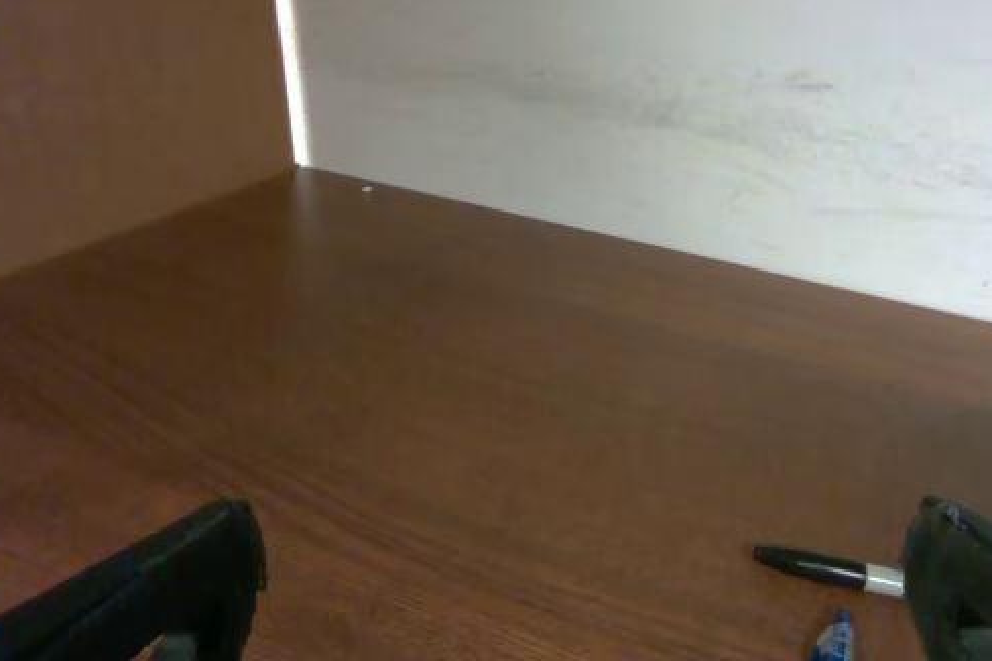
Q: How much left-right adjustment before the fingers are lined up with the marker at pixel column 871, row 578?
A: 131mm right
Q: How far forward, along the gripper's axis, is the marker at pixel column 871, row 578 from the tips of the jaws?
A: 147mm
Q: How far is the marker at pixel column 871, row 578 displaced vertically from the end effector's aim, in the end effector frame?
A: 181mm down
